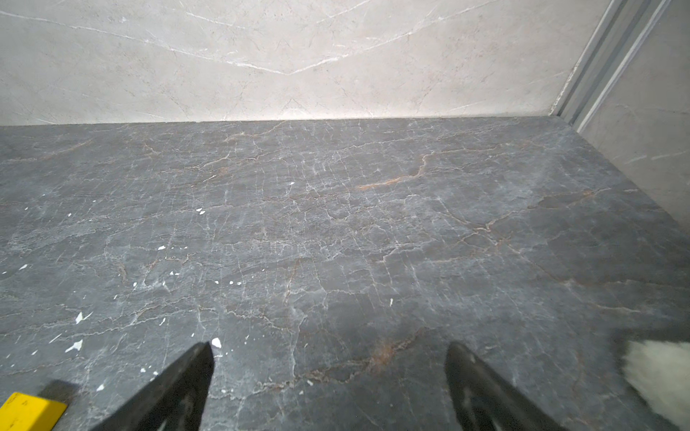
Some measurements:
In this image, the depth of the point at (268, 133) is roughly 15.2 in.
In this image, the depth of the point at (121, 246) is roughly 9.6 in.
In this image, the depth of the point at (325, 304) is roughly 7.6 in.
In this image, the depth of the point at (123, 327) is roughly 7.4 in.
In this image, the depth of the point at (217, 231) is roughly 9.8 in.
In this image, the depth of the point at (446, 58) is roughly 14.0 in.
